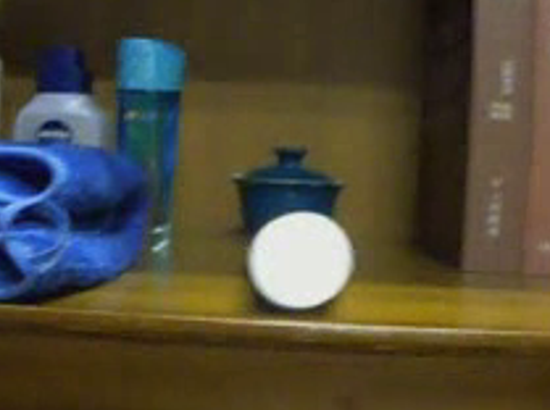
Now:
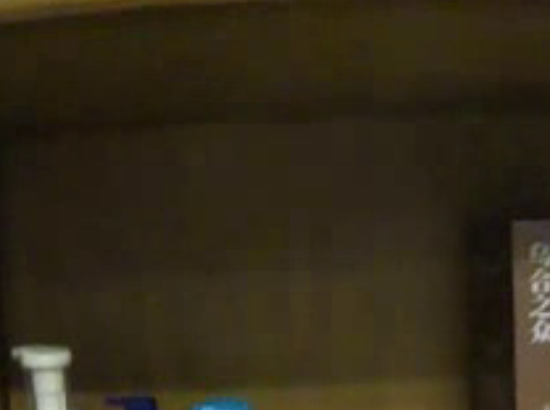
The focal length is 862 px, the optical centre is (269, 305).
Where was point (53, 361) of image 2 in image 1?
out of view
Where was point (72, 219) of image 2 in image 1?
out of view
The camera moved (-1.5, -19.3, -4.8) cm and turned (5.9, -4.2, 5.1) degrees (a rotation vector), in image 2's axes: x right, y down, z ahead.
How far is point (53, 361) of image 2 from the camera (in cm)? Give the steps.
Same point in image 1: out of view, so can't triangulate
Depth by eye ≈ 55.2 cm
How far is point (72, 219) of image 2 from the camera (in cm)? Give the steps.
Same point in image 1: out of view, so can't triangulate
Depth by eye ≈ 67.4 cm
